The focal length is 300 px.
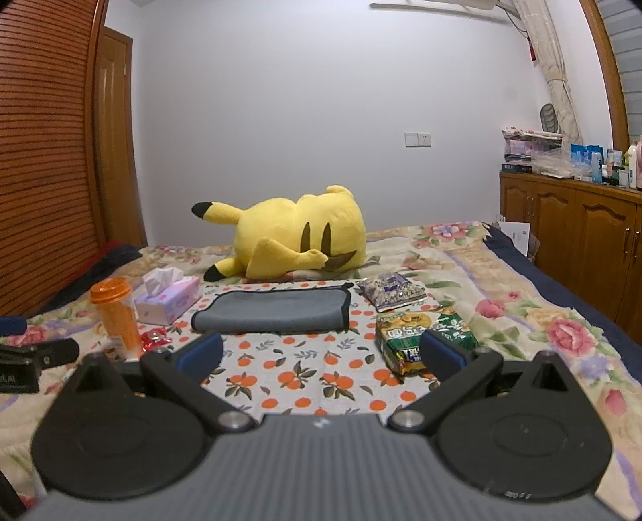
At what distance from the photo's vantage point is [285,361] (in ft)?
1.442

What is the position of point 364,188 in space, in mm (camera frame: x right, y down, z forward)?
(269, -469, 1838)

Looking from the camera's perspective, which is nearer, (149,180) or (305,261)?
(305,261)

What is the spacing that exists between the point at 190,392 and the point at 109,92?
90.05 inches

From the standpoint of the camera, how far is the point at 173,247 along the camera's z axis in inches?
45.90

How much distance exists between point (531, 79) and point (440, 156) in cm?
104.5

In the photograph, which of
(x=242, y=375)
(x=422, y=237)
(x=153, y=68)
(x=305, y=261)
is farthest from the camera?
(x=153, y=68)

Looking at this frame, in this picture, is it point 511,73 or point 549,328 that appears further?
point 511,73

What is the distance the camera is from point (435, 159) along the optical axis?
1.743 meters

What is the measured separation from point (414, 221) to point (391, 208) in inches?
6.90

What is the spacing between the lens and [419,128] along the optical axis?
169.0cm

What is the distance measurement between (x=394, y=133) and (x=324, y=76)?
1.901 ft

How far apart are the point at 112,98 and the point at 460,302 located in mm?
2300

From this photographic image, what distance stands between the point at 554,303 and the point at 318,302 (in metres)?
0.555

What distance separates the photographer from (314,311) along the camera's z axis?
55.2 centimetres

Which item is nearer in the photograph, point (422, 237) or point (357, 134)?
point (422, 237)

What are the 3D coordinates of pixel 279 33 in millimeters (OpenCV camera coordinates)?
(-281, -1519, 1528)

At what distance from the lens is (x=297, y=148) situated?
1.781 metres

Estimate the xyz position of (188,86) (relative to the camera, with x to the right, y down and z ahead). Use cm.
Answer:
(-92.9, -122.8, 165.4)

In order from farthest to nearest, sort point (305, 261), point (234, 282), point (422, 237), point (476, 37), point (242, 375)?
point (476, 37) > point (422, 237) > point (234, 282) > point (305, 261) > point (242, 375)

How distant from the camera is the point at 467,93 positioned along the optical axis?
1.574 meters

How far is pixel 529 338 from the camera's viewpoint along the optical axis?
0.443 meters

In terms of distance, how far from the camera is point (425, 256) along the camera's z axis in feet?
3.018
